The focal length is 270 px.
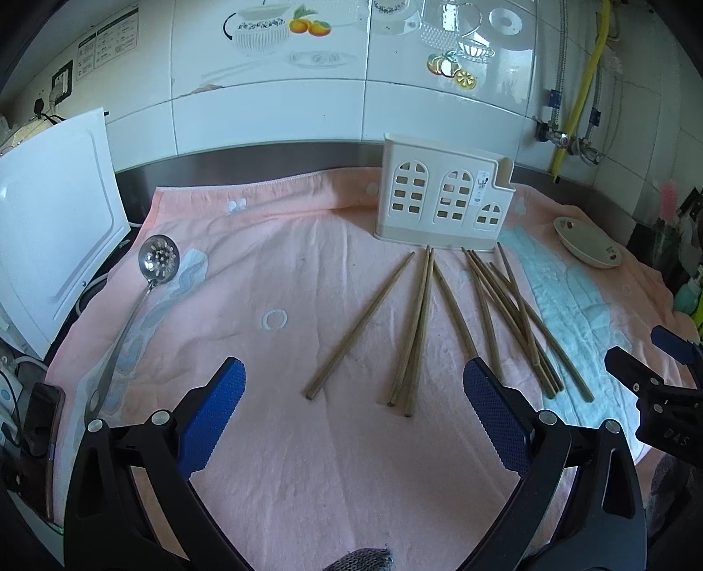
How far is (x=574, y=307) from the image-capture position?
0.959 ft

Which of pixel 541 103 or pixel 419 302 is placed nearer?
pixel 419 302

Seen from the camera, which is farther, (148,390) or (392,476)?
(148,390)

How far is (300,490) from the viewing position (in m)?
0.14

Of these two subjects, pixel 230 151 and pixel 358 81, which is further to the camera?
pixel 230 151

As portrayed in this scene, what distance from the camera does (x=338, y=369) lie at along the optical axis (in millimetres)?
219

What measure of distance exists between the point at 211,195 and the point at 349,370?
37.0cm

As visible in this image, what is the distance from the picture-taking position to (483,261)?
36.0cm

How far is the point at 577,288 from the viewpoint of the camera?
1.082 ft

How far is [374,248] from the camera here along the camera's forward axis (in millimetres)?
360

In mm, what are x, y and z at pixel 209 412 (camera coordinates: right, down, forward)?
(-49, 44, 75)

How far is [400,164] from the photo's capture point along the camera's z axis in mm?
309

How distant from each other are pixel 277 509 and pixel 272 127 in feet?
1.58

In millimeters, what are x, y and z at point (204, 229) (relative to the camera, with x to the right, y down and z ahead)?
(-232, -85, 370)

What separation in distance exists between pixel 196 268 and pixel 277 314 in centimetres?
14.0

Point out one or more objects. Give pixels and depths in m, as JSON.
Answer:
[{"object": "pink towel", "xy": [272, 461], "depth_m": 0.153}, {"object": "slotted ladle", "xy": [151, 272], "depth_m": 0.274}, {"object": "single stick", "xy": [360, 327], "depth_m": 0.253}]

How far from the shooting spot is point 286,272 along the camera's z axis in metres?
0.31

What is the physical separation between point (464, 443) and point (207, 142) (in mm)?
533
